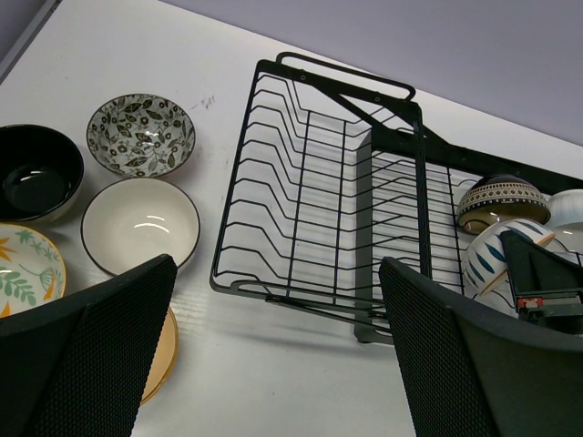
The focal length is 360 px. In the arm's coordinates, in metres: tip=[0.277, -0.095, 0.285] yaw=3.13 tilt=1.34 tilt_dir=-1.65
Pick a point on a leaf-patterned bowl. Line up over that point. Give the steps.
Leaf-patterned bowl: at (140, 134)
Where the gripper would land: (216, 341)
Offset right in the image ≈ -0.122 m
Offset up in the image ≈ 0.246 m
Image right, in the arm's axes = (cos(yaw), sin(yaw)) = (cos(3.13), sin(3.13)) = (-1.000, 0.012)
Image up, in the arm's axes = (-sin(yaw), cos(yaw)) = (-0.012, -1.000)
Move = offset right × image right + offset up × image up = -0.122 × (-1.000, 0.012) + 0.246 × (-0.012, -1.000) = (0.119, -0.247) m
Goal = tip + move = (0.277, -0.095) + (0.119, -0.247) = (0.396, -0.342) m
Distance to move = √(0.119² + (-0.247)²) = 0.274 m
Lined up before moving (within 0.02 m)? 0.274 ≥ 0.02, so no
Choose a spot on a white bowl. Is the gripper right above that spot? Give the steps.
White bowl: at (140, 218)
Where the gripper would land: (216, 341)
Offset right in the image ≈ -0.099 m
Offset up in the image ≈ 0.126 m
Image right, in the arm's axes = (cos(yaw), sin(yaw)) = (cos(3.13), sin(3.13)) = (-1.000, 0.012)
Image up, in the arm's axes = (-sin(yaw), cos(yaw)) = (-0.012, -1.000)
Move = offset right × image right + offset up × image up = -0.099 × (-1.000, 0.012) + 0.126 × (-0.012, -1.000) = (0.097, -0.127) m
Goal = tip + move = (0.277, -0.095) + (0.097, -0.127) = (0.374, -0.222) m
Distance to move = √(0.097² + (-0.127)²) = 0.160 m
Lined up (within 0.02 m)? 0.160 ≥ 0.02, so no
